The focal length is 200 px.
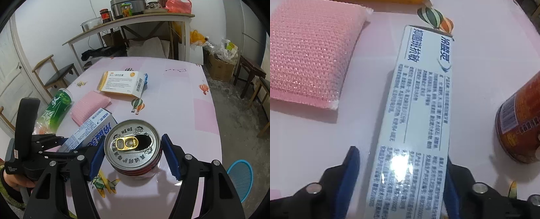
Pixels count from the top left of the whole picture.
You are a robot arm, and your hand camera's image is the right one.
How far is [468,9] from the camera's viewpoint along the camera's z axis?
22.7 centimetres

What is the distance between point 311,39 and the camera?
12.5cm

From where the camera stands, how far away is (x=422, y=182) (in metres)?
0.084

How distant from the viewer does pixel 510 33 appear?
22.7 cm

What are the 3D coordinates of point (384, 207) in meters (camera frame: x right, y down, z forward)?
(-0.008, 0.041, 0.076)

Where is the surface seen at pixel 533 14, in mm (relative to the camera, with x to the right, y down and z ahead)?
(830, -593, 983)

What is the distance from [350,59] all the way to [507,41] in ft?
0.619

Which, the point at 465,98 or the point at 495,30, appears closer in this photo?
the point at 465,98

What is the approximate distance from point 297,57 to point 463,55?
5.87 inches

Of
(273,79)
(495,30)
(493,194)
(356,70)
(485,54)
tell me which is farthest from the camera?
(495,30)

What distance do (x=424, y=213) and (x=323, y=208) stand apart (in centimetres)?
4.2

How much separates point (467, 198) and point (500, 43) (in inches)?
7.80

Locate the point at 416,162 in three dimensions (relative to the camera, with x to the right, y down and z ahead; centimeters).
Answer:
(0.5, 2.4, 8.7)

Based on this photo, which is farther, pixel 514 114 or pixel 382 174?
pixel 514 114

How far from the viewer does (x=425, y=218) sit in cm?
7.7

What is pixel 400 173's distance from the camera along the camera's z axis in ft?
0.274

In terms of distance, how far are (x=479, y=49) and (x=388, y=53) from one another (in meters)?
0.098

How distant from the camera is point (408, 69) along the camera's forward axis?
10.8 centimetres

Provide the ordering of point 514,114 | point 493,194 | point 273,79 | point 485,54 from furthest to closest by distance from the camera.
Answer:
point 485,54 → point 514,114 → point 273,79 → point 493,194

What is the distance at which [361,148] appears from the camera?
131mm

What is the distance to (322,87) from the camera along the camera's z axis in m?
0.119

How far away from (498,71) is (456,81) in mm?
56

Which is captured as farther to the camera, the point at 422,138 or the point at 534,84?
the point at 534,84
